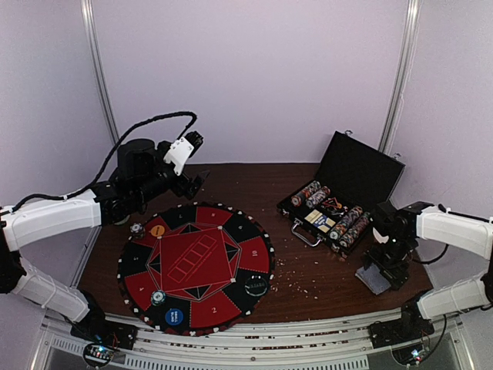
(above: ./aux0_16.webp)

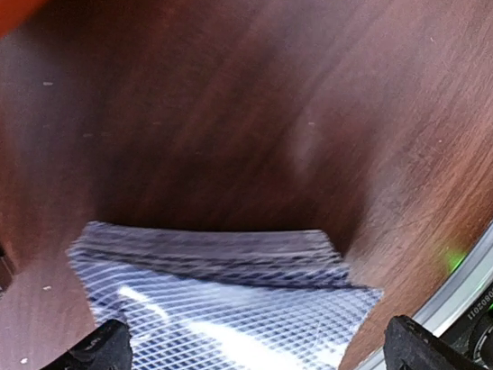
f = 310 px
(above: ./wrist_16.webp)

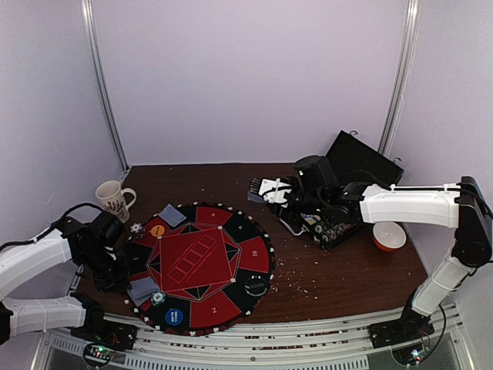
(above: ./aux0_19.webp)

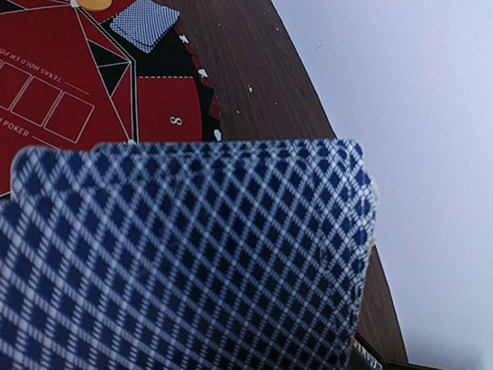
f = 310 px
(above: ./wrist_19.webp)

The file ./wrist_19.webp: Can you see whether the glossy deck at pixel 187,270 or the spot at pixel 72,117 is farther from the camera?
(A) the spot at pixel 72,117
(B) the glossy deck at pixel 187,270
(A)
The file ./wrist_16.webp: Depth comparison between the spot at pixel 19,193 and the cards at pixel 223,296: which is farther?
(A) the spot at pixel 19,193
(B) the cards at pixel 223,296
(A)
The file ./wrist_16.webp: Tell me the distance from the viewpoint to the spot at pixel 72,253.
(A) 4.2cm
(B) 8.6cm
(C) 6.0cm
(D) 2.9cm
(B)
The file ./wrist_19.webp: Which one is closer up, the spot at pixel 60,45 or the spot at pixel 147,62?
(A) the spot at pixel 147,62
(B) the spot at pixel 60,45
(B)
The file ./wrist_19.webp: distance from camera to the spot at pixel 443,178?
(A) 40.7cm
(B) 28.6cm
(A)
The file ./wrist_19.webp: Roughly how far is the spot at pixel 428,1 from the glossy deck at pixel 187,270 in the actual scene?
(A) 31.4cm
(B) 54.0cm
(B)
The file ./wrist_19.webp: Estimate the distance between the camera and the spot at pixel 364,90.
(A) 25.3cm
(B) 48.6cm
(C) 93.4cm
(B)
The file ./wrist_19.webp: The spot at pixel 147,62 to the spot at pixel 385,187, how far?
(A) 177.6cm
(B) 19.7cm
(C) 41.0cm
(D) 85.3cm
(C)
